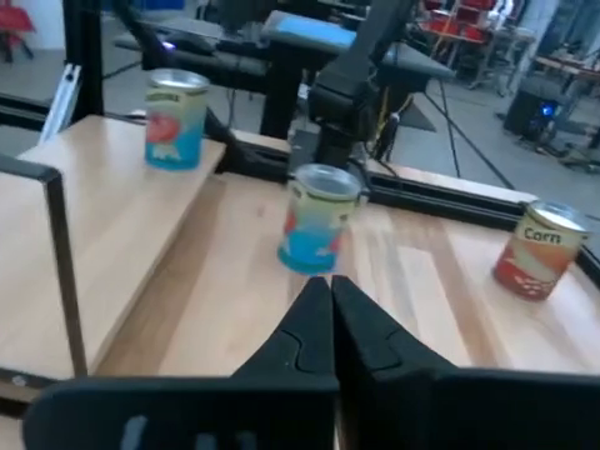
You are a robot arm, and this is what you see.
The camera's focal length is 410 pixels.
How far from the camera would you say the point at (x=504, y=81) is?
4797 mm
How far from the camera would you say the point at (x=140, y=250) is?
332 mm
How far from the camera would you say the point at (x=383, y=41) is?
533 mm
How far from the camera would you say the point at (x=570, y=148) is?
4196 mm
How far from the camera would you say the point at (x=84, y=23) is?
493 mm
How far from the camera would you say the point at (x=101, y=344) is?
249 mm
